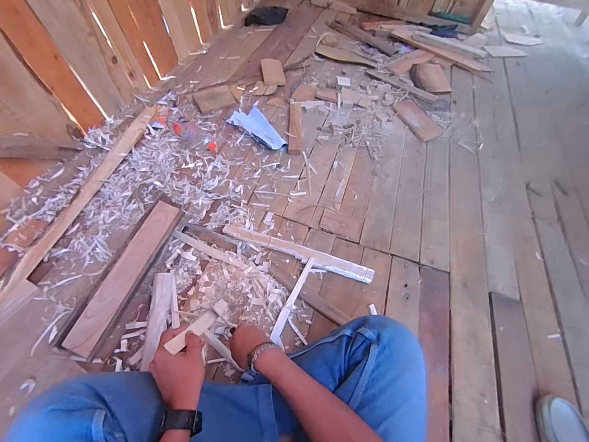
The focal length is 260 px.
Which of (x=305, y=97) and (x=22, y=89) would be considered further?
(x=305, y=97)

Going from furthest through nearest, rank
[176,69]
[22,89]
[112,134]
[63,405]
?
[176,69]
[112,134]
[22,89]
[63,405]

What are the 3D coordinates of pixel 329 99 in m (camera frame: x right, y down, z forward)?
(0.155, -0.543, 1.161)

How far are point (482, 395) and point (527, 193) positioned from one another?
2.436ft

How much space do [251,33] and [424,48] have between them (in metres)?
0.962

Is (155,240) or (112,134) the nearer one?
(155,240)

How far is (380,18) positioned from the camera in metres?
1.634

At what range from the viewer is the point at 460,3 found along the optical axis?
157.7 centimetres

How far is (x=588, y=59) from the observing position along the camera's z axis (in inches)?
61.42

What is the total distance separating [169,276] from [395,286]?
61.0cm

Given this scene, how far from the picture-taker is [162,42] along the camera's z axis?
3.434 ft

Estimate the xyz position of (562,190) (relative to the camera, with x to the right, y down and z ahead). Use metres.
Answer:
(1.030, -0.117, 0.997)

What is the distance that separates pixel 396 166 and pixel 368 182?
152mm

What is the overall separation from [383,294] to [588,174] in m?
0.952

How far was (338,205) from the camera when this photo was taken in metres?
0.874

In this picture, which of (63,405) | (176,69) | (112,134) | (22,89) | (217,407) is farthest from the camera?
(176,69)

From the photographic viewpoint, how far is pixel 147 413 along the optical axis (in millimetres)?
399

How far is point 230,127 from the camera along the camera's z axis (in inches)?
40.39

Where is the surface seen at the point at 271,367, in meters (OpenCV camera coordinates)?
(-0.038, 0.243, 0.439)

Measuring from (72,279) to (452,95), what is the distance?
1632mm

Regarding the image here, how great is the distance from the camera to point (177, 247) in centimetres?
74.5

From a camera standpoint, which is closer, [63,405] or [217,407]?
[63,405]

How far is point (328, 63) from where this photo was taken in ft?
4.414
